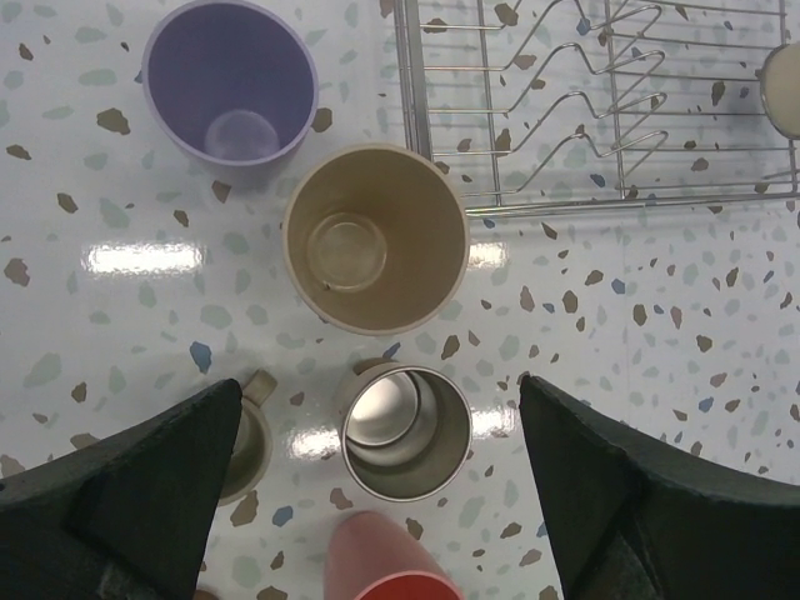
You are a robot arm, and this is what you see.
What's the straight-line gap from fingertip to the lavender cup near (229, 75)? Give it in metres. Roughly 0.224m
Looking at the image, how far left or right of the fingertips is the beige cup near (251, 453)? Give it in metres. Left 0.089m
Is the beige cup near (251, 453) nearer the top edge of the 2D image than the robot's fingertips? No
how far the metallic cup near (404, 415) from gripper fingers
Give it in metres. Roughly 0.219m
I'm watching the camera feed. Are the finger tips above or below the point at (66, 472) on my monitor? Above
